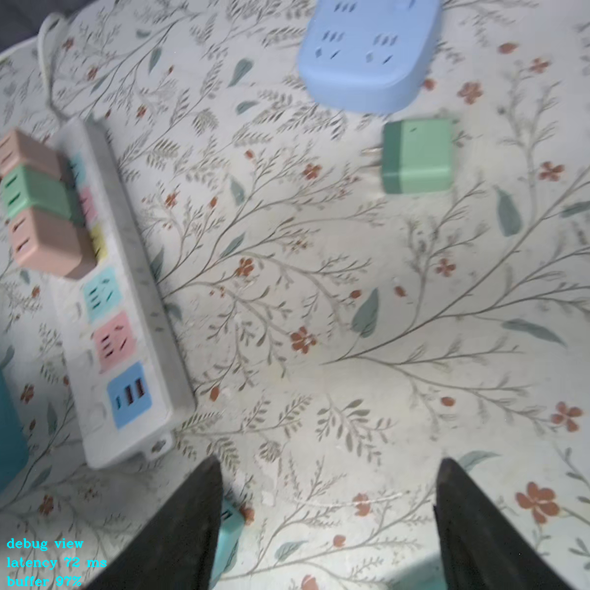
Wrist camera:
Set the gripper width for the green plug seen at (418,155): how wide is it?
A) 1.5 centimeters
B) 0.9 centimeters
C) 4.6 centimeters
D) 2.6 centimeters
C
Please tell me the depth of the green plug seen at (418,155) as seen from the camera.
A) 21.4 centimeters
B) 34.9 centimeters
A
